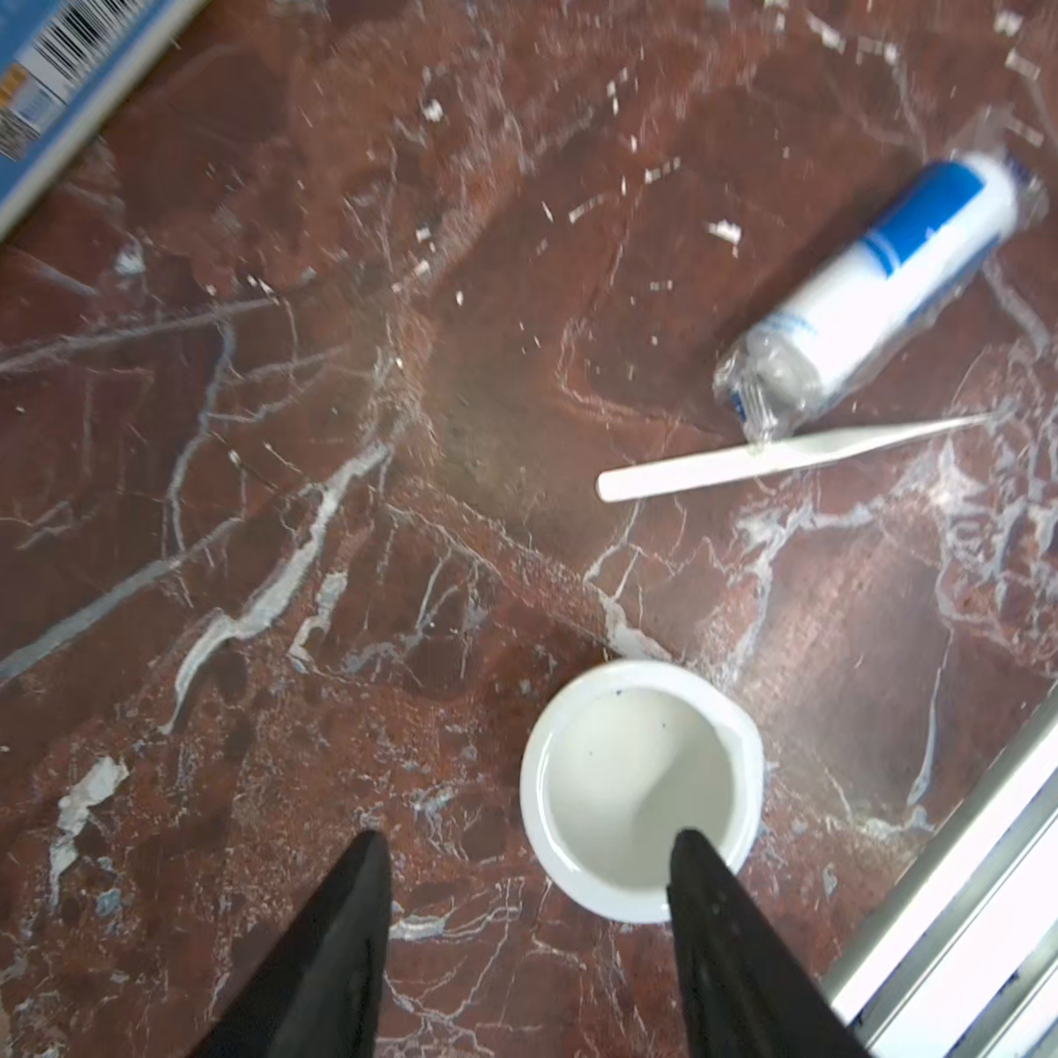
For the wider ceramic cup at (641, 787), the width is 0.07 m.
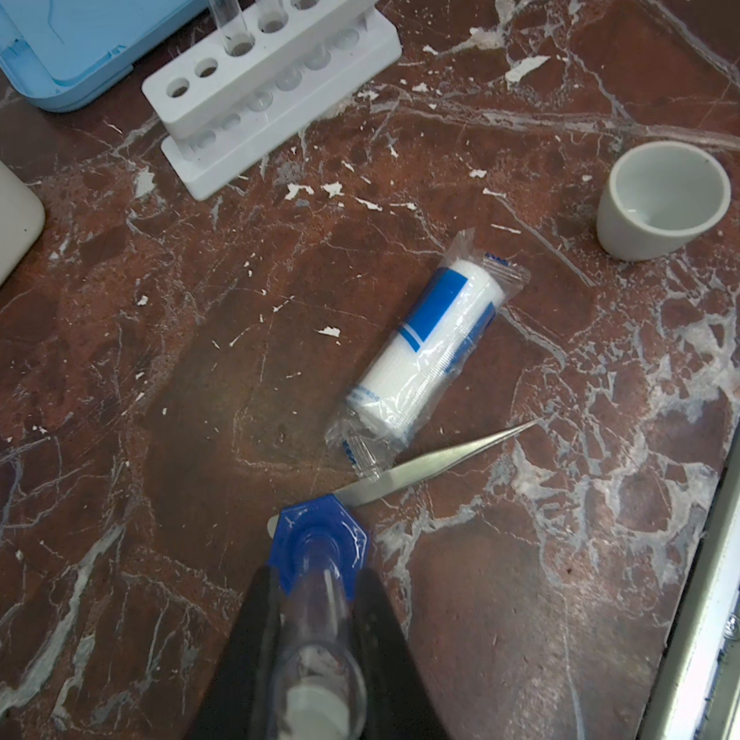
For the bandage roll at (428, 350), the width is 0.03 m.
